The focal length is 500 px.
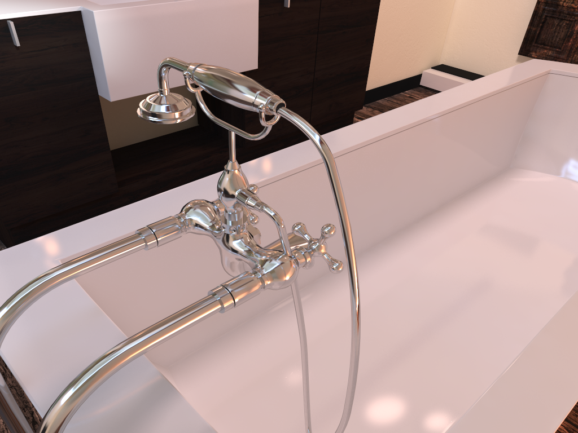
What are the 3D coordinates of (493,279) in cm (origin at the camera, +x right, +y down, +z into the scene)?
(58, 12, 143)

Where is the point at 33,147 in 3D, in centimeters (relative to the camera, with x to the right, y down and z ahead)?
(-81, -28, 159)

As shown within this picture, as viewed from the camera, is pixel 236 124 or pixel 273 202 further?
pixel 236 124

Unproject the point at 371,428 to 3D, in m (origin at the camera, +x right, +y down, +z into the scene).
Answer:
(0.17, 0.40, 1.04)

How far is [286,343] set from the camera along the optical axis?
1.21 meters

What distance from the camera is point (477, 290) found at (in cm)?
139

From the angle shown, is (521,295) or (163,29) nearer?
(521,295)

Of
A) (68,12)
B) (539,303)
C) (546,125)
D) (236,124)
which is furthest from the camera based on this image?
(236,124)

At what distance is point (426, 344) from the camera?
1224 mm

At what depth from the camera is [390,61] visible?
10.9ft

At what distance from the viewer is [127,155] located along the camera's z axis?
2.14 meters

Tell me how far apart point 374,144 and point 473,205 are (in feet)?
2.09

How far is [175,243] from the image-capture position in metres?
0.99

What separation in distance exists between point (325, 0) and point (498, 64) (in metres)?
1.84

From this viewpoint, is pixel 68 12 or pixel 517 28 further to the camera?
pixel 517 28

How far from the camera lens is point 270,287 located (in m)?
0.59

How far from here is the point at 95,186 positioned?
5.95ft

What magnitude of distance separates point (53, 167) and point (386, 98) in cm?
243

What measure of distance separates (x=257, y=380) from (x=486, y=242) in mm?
885

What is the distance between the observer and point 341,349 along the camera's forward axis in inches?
47.1

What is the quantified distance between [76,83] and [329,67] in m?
1.22

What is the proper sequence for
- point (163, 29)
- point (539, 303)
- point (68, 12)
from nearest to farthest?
point (539, 303) → point (68, 12) → point (163, 29)

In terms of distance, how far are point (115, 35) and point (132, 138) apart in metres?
0.79
